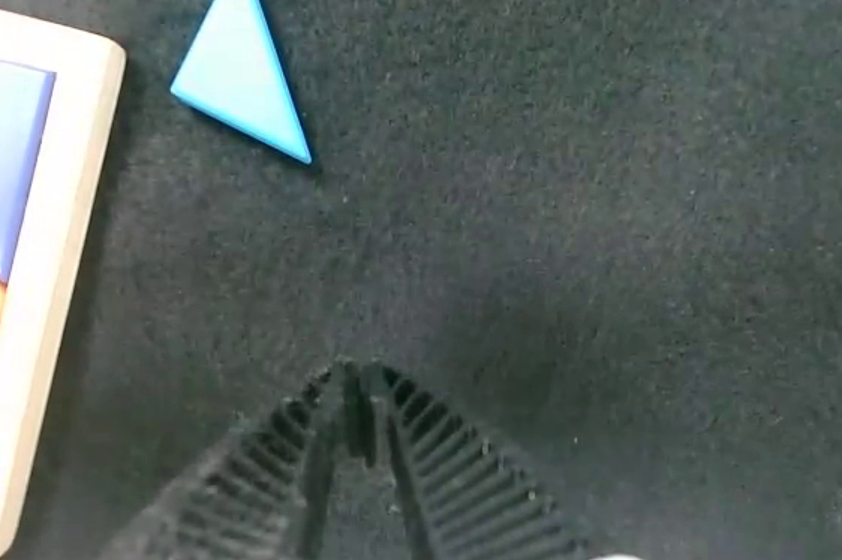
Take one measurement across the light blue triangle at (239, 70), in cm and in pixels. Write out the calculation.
Real size ≈ 2.5 cm
Edges: (173, 93), (280, 57)
Size in pixels = sqrt((280 - 173)^2 + (93 - 57)^2) = 113 px
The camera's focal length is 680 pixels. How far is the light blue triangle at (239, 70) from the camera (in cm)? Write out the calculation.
Depth = focal length * real size / size in pixels = 680 * 2.5 / 113 = 15.0 cm
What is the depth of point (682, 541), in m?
0.161
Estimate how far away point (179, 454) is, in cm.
16.0
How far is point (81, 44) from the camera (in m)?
0.152
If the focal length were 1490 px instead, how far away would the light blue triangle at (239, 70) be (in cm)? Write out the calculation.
Depth = focal length * real size / size in pixels = 1490 * 2.5 / 113 = 33.0 cm
